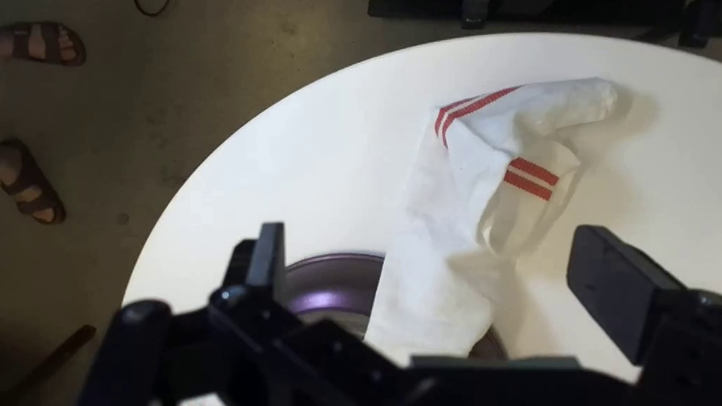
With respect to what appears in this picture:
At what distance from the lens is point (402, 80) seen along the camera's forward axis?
0.513 m

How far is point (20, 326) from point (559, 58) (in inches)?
73.65

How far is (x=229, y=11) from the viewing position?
4.522 ft

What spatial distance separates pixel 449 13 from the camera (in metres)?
1.240

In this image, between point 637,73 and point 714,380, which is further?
point 637,73

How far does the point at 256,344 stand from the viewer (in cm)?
10.0

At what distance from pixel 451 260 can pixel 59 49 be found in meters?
1.438

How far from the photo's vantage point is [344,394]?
0.270 feet

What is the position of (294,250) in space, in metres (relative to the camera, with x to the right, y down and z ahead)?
(-0.073, 0.052, 0.569)

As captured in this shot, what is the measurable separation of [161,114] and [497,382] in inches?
60.29

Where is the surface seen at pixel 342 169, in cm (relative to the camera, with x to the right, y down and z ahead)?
(-2.0, -3.5, 54.3)

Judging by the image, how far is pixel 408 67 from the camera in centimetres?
51.0

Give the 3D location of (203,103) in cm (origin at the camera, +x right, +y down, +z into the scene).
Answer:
(-44.8, -28.2, 144.6)

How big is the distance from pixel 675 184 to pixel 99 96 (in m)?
1.494

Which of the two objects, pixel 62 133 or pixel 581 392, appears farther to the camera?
pixel 62 133

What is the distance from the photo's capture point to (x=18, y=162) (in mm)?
1517

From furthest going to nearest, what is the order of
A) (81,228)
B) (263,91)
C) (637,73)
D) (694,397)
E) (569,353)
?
(81,228) → (263,91) → (569,353) → (637,73) → (694,397)

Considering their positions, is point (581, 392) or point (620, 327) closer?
point (581, 392)

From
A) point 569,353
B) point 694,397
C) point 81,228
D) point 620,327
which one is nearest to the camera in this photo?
point 694,397

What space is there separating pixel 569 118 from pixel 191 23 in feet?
4.032

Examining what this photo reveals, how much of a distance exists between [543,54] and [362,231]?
0.799ft

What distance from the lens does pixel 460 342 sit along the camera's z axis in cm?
46.3

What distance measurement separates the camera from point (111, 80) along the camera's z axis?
4.847 feet
